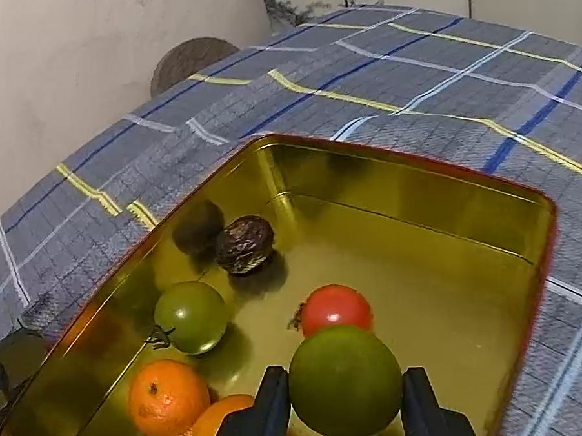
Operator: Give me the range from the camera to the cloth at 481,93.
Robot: ~12.7 in
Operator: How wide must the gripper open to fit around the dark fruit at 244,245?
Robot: ~1.4 in
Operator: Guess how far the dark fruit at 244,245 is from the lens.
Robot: ~8.2 in
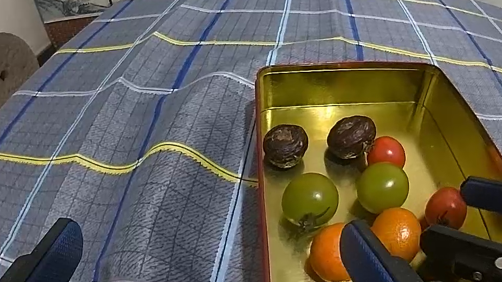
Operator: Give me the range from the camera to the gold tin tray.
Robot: ~10.6 in
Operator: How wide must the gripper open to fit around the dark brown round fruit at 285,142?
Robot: ~1.3 in
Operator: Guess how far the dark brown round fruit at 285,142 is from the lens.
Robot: ~9.2 in
